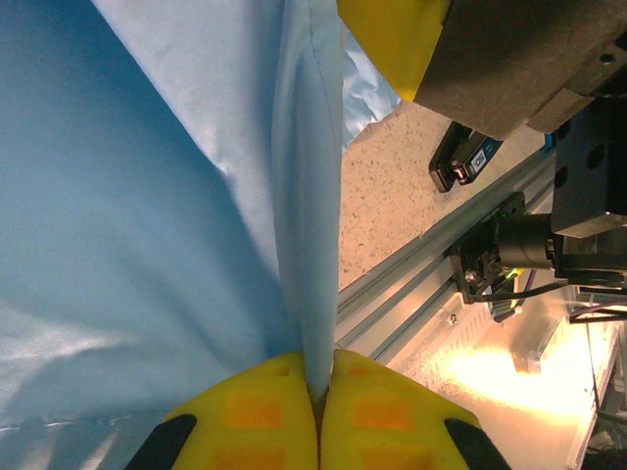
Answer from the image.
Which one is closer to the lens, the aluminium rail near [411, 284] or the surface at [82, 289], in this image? The surface at [82, 289] is the nearer one.
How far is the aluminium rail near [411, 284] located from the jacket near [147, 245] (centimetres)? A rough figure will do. It comes to 24 cm.
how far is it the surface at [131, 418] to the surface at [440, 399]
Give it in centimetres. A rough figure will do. Best guess: 18 cm.
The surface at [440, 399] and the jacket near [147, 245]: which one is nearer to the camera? The nearer one is the surface at [440, 399].
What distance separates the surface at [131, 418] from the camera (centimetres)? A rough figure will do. Depth: 19 cm.
